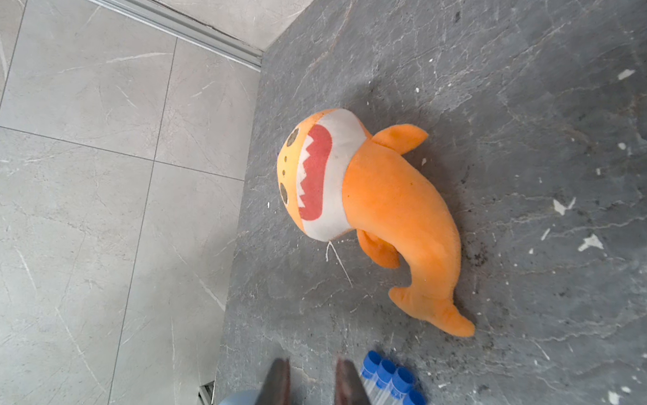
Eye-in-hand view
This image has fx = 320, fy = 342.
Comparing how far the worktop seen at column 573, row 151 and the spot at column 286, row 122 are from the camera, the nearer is the worktop seen at column 573, row 151.
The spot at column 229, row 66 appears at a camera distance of 74.7 cm.
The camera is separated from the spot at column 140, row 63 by 64.9 cm.
